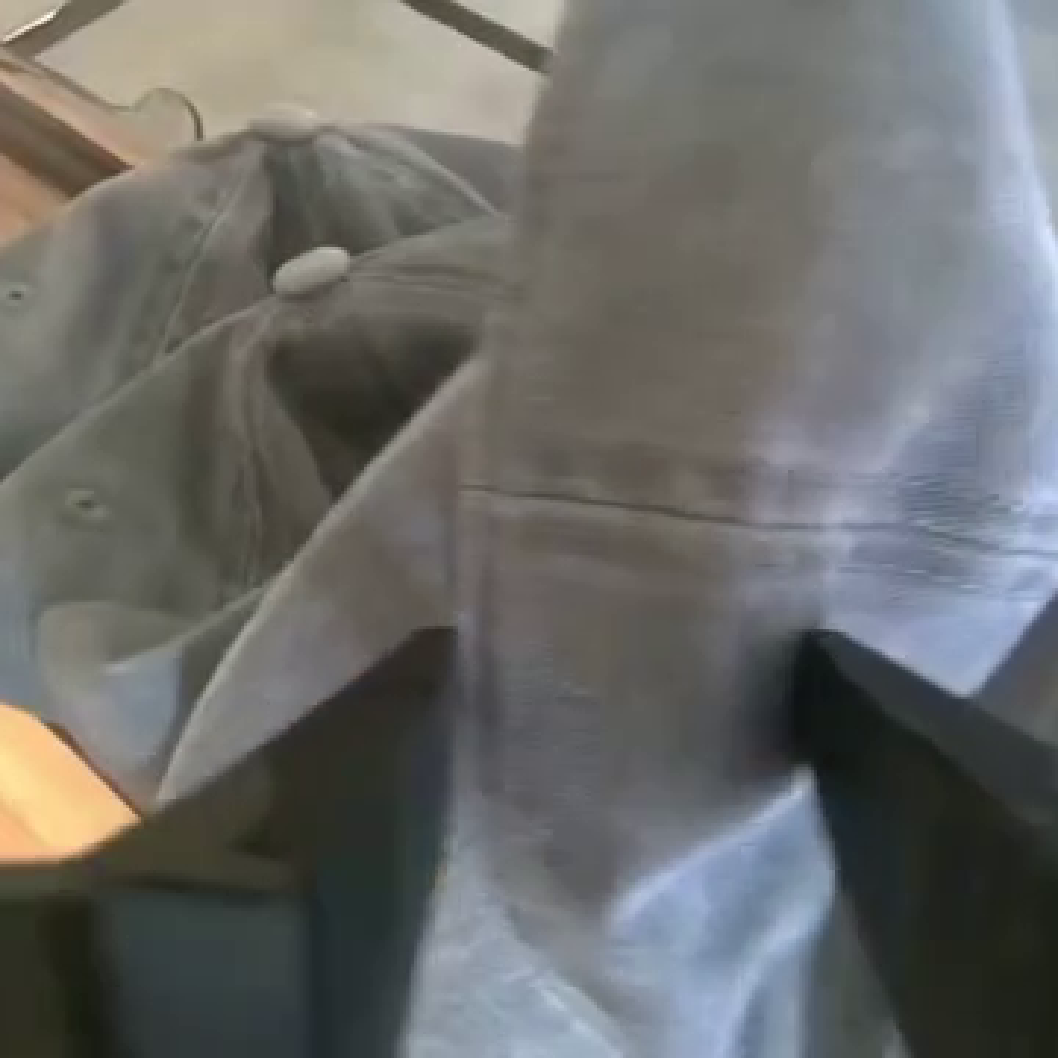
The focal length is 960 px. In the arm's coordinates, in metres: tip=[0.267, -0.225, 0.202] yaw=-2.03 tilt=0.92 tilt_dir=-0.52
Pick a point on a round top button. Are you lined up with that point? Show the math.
Round top button: pixel (289, 121)
Spot straight below the gripper: (644, 689)
Offset right in the image ≈ -0.069 m
Offset up in the image ≈ 0.160 m
Image right, in the arm's axes = (cos(yaw), sin(yaw)) = (cos(-2.03), sin(-2.03)) = (-0.443, -0.896)
Image up, in the arm's axes = (-sin(yaw), cos(yaw)) = (0.896, -0.443)
Move = offset right * image right + offset up * image up = -0.069 * (-0.443, -0.896) + 0.160 * (0.896, -0.443) = (0.174, -0.009) m
Target = tip + move = (0.267, -0.225) + (0.174, -0.009) = (0.441, -0.234) m
Distance to move = sqrt(0.174^2 + (-0.009)^2) = 0.174 m
Lined up (within 0.02 m)? 0.174 >= 0.02, so no
